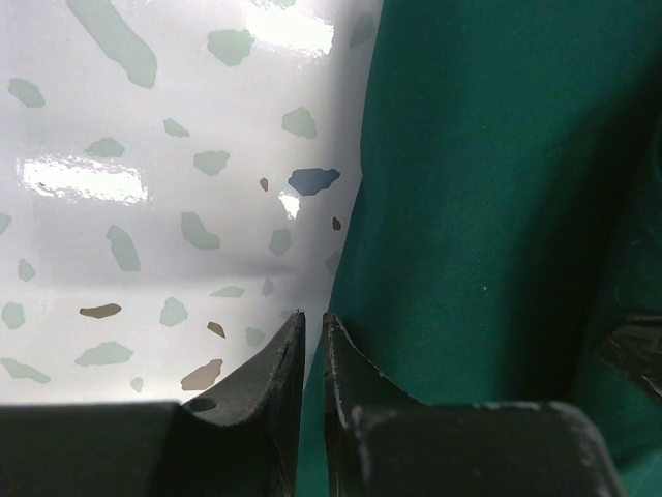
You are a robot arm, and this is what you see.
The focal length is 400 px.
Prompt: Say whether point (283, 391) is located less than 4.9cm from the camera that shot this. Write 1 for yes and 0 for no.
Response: 0

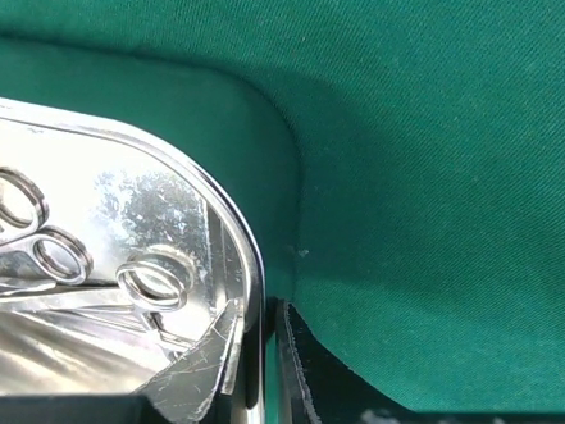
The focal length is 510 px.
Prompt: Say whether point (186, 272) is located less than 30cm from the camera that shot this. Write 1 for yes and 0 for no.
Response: 1

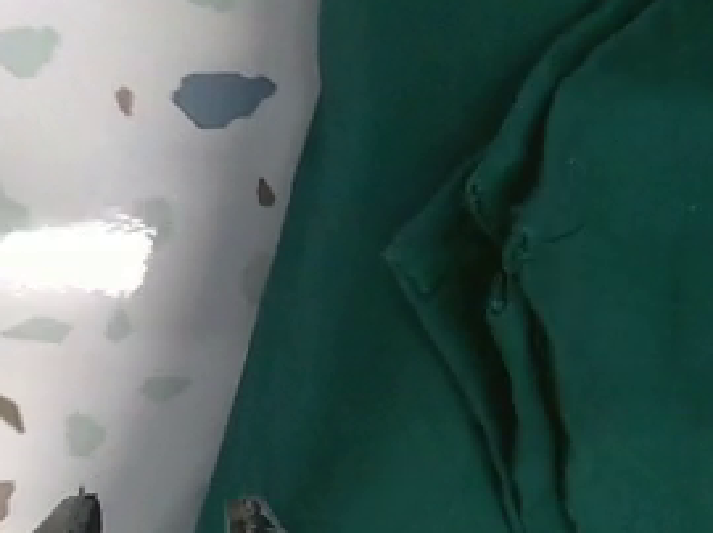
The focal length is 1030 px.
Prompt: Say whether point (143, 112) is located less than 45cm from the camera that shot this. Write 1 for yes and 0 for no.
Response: 1

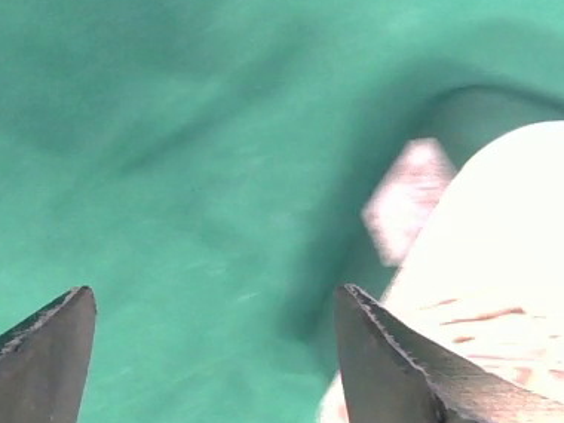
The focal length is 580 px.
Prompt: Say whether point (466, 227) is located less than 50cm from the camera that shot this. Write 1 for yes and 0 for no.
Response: 1

